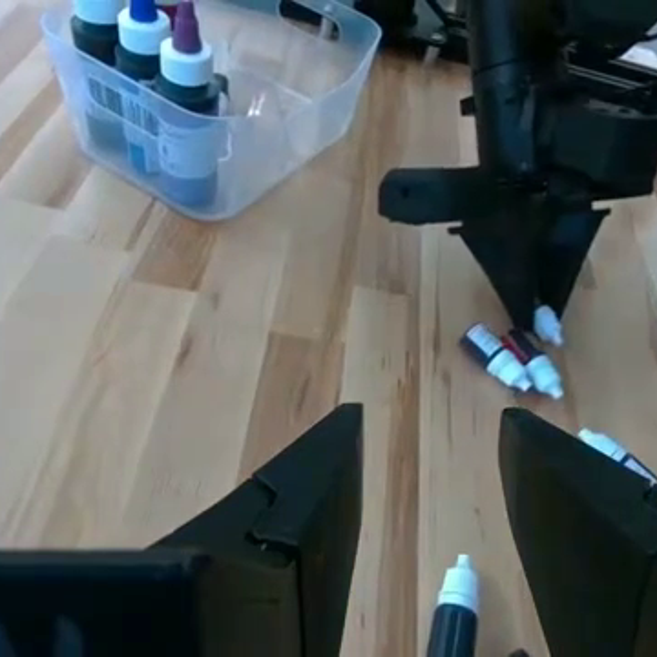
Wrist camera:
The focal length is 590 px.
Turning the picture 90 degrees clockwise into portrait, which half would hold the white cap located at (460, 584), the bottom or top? bottom
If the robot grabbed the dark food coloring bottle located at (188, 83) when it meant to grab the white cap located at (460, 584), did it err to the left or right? left
